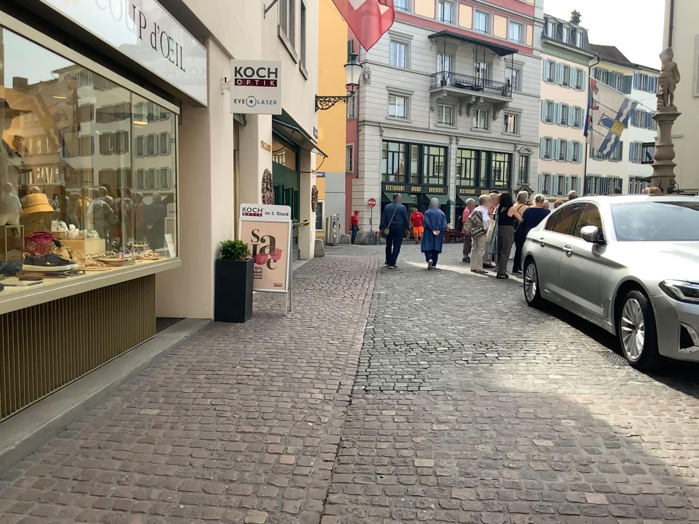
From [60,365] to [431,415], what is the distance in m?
2.43

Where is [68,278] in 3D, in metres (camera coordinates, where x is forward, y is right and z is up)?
(3.58, -1.70, -0.10)

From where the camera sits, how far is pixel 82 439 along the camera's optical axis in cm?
328

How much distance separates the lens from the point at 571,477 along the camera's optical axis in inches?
111

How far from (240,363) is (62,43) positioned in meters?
2.69

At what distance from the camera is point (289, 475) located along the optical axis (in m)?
2.95

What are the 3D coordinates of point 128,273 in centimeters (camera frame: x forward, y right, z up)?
(422, -157, -8)

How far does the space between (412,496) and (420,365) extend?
2154mm

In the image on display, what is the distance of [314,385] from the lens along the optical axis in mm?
4391

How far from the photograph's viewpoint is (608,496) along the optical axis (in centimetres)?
263

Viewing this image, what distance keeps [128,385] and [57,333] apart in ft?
2.45

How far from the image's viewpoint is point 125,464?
299 cm

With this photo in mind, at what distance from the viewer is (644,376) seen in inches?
174

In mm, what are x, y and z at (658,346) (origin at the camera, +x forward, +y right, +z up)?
(4355, 2357, -633)

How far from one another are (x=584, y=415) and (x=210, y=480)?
230 cm

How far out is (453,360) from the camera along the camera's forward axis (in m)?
4.96

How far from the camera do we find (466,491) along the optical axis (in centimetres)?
274
